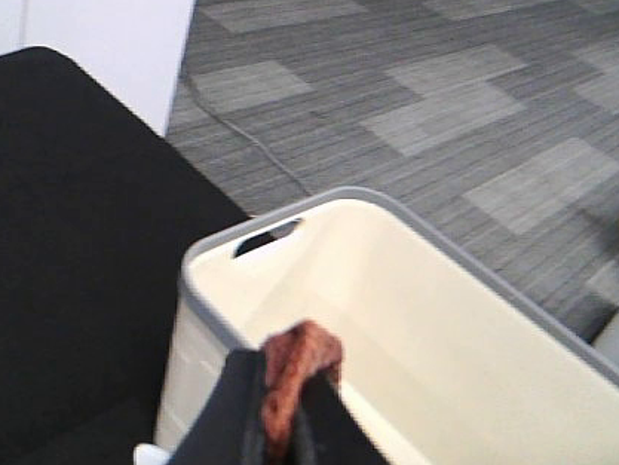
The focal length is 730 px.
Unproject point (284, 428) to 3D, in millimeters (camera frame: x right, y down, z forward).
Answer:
(-3, 25, 95)

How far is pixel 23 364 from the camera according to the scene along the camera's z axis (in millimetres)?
681

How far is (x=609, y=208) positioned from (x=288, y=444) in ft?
10.14

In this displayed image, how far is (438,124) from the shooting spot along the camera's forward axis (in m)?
3.10

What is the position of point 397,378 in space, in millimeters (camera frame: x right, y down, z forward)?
(89, 148, 761)

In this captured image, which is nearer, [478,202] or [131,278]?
[131,278]

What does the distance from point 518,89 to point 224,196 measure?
2924 mm

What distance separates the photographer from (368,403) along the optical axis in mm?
791

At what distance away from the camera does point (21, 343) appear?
0.70 metres

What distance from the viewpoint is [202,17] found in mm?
3298

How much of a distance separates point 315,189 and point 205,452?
2411 mm

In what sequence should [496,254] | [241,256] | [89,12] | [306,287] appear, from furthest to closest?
[496,254] → [89,12] → [306,287] → [241,256]

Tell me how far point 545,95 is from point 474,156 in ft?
2.94

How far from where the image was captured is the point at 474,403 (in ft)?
2.32

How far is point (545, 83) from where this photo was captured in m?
3.75

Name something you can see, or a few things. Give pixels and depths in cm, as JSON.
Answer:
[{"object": "towel", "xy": [305, 352], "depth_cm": 11.2}]

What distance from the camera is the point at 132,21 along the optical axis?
135.6 centimetres

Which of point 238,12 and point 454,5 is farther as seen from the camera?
point 454,5
